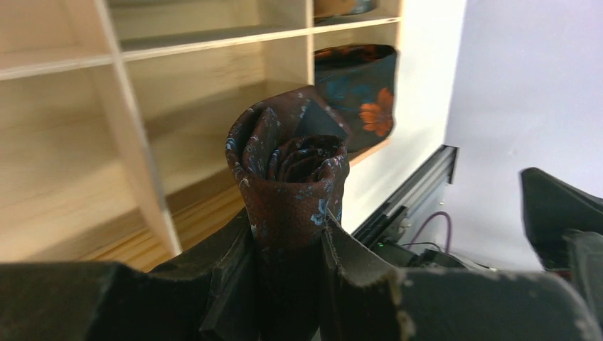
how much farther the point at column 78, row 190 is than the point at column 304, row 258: 2 inches
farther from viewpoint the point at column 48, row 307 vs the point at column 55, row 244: The point at column 55, row 244
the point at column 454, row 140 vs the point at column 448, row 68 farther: The point at column 454, row 140
